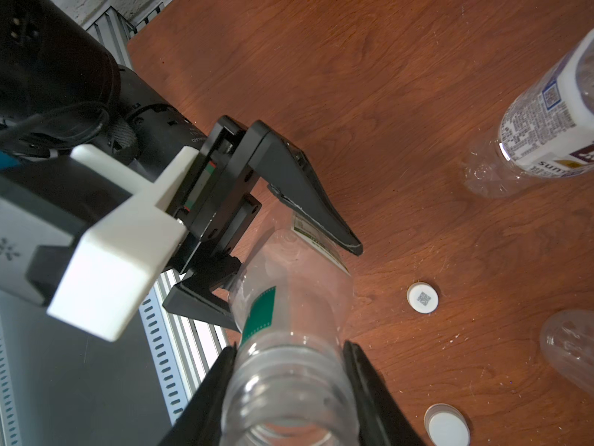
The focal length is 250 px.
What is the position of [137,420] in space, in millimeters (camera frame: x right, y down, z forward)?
(-250, 288, 389)

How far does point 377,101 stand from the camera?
0.314 meters

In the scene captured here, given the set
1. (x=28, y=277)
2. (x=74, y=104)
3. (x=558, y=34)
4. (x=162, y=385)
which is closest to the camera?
(x=28, y=277)

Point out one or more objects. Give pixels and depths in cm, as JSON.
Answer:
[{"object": "white-labelled bottle", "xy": [572, 116], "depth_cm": 12.8}]

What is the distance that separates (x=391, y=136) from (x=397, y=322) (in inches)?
8.16

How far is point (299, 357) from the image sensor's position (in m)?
0.072

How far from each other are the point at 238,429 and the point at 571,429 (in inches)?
14.59

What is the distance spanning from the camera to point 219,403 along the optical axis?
0.236 ft

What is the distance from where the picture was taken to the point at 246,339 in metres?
0.084

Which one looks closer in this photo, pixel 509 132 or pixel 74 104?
pixel 74 104

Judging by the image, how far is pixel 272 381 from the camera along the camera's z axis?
0.066 m

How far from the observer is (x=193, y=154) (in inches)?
4.83

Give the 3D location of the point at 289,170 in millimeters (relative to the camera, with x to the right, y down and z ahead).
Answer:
(-4, -25, 127)

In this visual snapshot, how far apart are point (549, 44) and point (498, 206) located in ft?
0.554

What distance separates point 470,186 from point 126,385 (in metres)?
0.556

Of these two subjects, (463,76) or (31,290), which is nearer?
(31,290)

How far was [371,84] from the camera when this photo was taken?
31.7 centimetres

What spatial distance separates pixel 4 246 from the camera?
0.201ft
